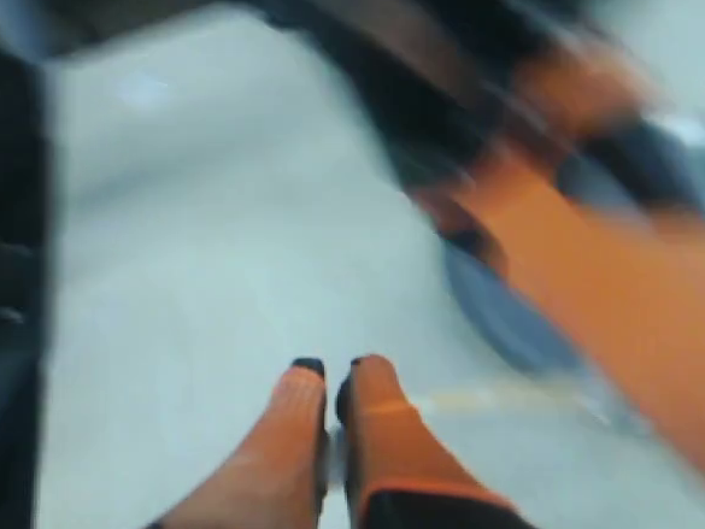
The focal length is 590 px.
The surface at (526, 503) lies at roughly 30.1 cm from the camera.
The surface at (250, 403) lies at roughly 36.8 cm from the camera.
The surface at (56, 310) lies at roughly 45.5 cm from the camera.
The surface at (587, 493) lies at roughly 29.9 cm from the camera.
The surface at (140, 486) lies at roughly 34.3 cm from the camera.
